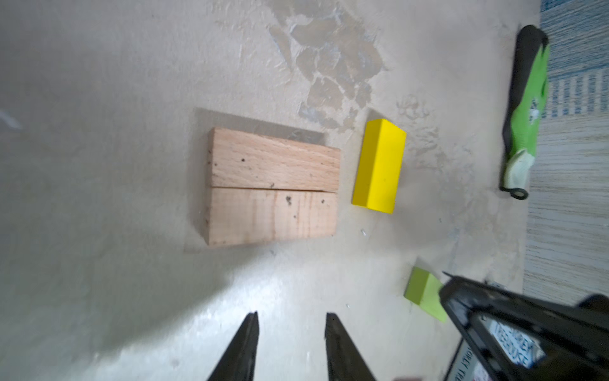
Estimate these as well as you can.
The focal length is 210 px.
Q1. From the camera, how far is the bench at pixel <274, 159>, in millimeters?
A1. Close to 108 millimeters.

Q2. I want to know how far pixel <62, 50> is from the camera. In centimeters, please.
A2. It's roughly 7.8 centimeters from the lens.

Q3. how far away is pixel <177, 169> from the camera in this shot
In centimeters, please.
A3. Estimated at 9.9 centimeters.

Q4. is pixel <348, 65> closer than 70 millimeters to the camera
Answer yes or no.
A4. no

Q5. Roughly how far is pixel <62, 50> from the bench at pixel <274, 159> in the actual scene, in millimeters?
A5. Roughly 88 millimeters in a straight line.

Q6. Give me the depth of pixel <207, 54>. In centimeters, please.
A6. Somewhere near 10.3 centimeters.

